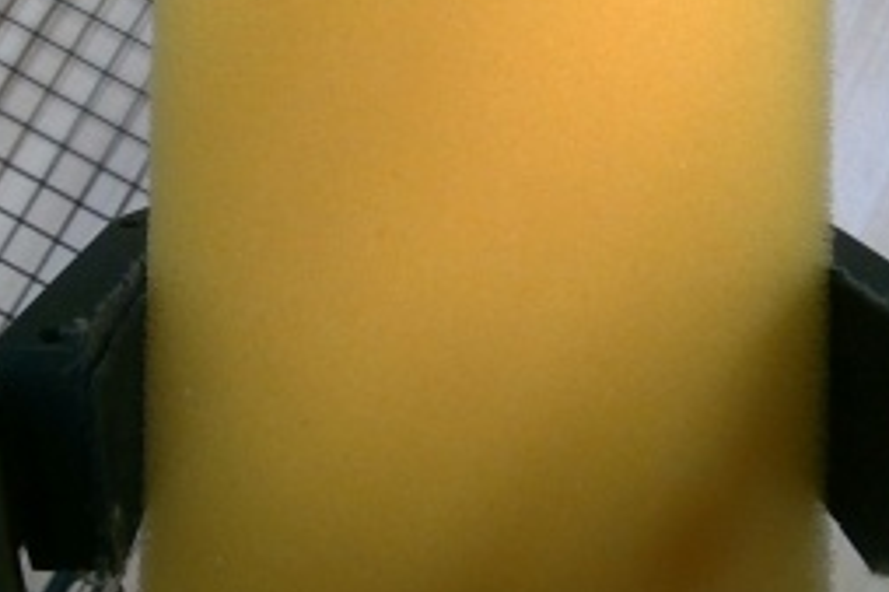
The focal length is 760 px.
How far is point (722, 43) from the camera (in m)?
0.072
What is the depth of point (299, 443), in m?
0.073
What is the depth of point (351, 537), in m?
0.073
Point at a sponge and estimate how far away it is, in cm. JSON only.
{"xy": [491, 211], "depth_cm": 7.2}
